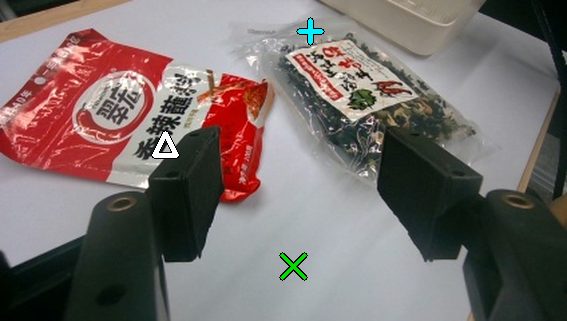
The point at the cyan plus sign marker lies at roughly fifteen inches from the camera.
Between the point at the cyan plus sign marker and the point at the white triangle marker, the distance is nine inches.
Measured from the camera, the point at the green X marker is eight inches away.
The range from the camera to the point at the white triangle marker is ten inches.
